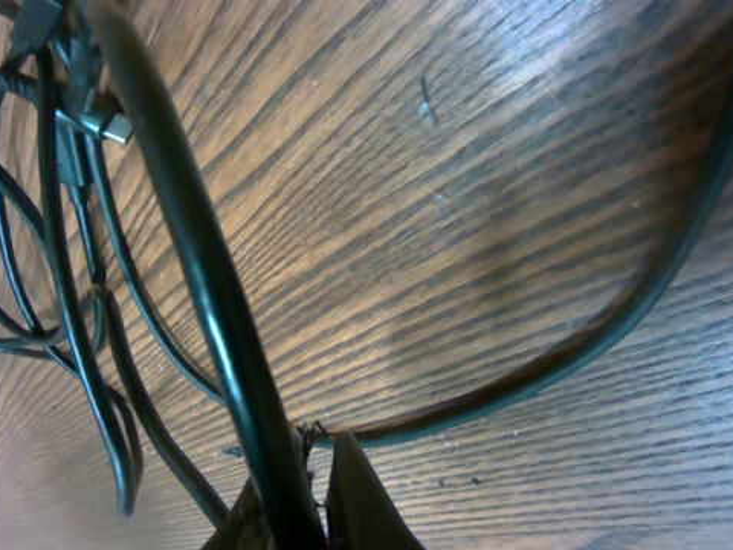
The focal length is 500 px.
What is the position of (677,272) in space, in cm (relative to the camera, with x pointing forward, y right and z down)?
(8.9, 5.3, 0.0)

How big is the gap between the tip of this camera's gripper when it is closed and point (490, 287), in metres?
0.048

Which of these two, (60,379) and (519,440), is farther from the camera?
(60,379)

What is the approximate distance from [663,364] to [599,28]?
6.1 centimetres

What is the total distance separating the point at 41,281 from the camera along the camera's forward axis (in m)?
0.210

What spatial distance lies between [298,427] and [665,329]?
10.9 centimetres

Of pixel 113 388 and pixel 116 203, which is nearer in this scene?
pixel 116 203

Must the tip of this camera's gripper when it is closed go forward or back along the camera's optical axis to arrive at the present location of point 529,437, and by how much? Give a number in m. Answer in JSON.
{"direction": "forward", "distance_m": 0.024}

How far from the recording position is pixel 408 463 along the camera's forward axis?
0.470ft

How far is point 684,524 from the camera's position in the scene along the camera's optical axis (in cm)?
10.9

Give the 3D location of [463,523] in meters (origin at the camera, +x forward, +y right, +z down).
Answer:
(0.143, 0.027, 0.070)

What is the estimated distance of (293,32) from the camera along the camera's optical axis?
0.104m

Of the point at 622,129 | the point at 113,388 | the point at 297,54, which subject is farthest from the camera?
the point at 113,388

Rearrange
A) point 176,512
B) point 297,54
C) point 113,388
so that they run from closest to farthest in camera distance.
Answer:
point 297,54 → point 113,388 → point 176,512

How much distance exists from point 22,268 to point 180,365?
106mm

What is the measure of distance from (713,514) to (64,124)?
0.627 feet

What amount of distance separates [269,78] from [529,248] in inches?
2.67

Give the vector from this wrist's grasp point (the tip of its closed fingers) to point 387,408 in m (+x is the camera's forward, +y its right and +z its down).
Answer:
(0.043, 0.013, 0.002)

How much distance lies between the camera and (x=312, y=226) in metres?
0.124

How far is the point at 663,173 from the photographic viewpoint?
84mm

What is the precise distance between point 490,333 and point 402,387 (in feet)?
0.103

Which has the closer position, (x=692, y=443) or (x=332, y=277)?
(x=692, y=443)

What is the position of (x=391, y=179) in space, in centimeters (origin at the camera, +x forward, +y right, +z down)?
(10.8, 0.5, -2.1)

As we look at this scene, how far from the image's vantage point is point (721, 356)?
0.092 m

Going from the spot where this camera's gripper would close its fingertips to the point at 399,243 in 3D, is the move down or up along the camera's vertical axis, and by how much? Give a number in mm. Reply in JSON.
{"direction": "up", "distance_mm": 42}

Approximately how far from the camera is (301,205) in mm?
122

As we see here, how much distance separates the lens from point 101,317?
0.590 ft
